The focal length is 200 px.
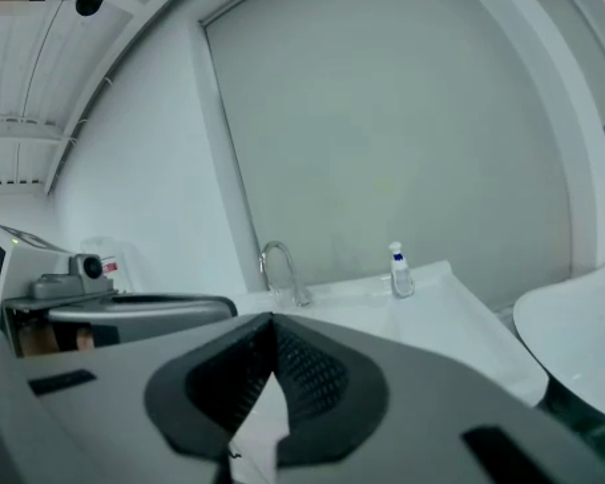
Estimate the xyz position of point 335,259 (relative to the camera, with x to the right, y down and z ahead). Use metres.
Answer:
(0.140, 0.076, 0.846)

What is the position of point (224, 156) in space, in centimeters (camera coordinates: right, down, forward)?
(-36.6, -40.0, 84.1)

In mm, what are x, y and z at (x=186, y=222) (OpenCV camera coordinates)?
(-558, -85, 873)

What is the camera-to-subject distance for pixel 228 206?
0.83 m

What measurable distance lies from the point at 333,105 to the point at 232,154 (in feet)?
1.73

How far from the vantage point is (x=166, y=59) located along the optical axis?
2.420 ft

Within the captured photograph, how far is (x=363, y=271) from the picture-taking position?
0.82 meters

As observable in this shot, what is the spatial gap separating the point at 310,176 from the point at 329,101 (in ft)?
1.09

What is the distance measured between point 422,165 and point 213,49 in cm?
129.0

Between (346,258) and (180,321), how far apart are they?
778 millimetres

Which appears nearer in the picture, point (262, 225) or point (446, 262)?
point (446, 262)

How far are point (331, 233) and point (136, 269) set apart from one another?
4.163ft

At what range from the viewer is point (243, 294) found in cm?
83.4

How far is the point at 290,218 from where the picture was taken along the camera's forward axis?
86.9 cm

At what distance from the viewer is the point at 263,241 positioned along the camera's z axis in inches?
36.35

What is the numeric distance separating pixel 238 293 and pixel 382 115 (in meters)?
0.95

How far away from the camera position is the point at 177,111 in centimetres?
77.7

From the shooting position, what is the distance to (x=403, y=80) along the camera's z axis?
62.3 cm

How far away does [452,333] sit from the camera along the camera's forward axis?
1.162ft
